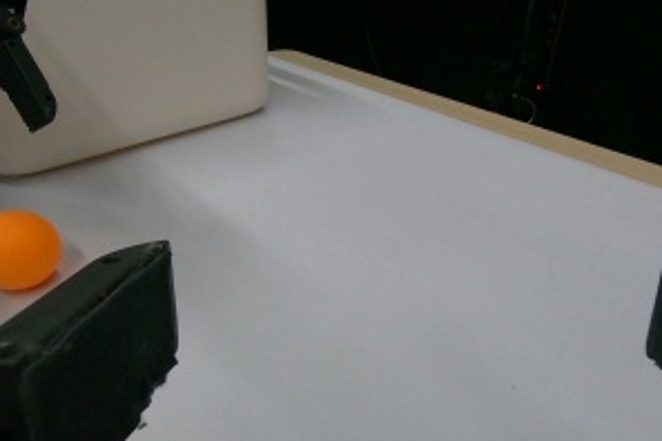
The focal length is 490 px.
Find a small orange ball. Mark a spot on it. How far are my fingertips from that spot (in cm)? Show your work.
Where the fingertips would meet: pixel (400, 248), depth ≈ 11.2 cm
Small orange ball: pixel (14, 239), depth ≈ 23.2 cm
Ahead = object depth - fingertip depth = 23.2 - 11.2 = 12.0 cm
Right of the fingertips ≈ -17.6 cm
Down from the fingertips ≈ 0.3 cm
Total distance = sqrt(ahead^2 + right^2 + down^2) = sqrt(12.0^2 + (-17.6)^2 + 0.3^2) = 21.3 cm
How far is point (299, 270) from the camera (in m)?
0.272
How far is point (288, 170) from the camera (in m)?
0.374
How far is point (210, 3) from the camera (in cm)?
37.5
